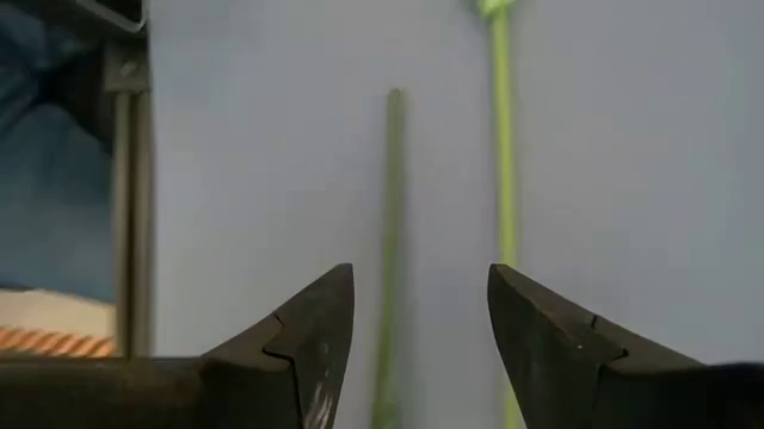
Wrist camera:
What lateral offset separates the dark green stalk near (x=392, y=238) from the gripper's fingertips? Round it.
Left 0.01 m

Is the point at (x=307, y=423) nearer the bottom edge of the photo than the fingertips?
Yes

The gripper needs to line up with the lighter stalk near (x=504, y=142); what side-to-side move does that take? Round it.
Right 0.03 m

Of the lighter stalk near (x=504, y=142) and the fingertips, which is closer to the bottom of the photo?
The fingertips

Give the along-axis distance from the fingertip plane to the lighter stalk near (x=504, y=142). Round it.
0.04 m

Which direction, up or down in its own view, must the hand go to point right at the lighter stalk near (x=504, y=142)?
Up

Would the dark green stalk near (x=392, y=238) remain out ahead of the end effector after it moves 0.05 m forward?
No

